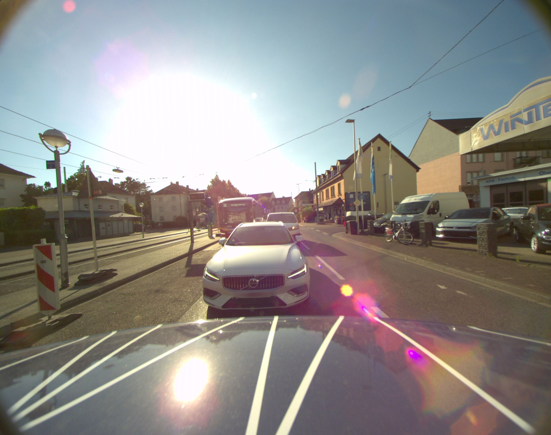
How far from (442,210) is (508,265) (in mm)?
6066

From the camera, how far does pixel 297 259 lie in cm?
373

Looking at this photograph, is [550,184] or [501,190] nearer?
[550,184]

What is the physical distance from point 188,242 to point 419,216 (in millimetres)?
15935

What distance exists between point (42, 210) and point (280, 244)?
28477 millimetres

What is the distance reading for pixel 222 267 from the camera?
3259 millimetres

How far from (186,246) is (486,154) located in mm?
15094

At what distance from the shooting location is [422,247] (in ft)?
27.3

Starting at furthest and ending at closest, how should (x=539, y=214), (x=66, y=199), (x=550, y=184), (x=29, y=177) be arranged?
(x=29, y=177)
(x=66, y=199)
(x=550, y=184)
(x=539, y=214)

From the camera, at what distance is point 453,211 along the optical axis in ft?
36.6

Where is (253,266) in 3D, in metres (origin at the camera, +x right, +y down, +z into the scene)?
(-0.38, 0.77, 3.23)

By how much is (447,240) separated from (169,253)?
13.0 metres

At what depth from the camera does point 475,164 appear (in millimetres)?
29106

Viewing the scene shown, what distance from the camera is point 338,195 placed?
31279mm

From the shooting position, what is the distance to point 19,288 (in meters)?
5.65

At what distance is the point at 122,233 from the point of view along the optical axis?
29.0 m

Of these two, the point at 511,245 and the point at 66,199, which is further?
the point at 66,199

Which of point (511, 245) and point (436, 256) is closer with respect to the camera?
point (436, 256)

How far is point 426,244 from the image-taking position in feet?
26.6

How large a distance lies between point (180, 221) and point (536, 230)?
5512 centimetres

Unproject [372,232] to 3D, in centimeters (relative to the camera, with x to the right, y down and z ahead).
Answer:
(637, 88, 1289)

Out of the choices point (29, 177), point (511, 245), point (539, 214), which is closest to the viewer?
point (539, 214)

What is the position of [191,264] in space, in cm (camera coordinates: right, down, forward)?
(-329, 176, 751)
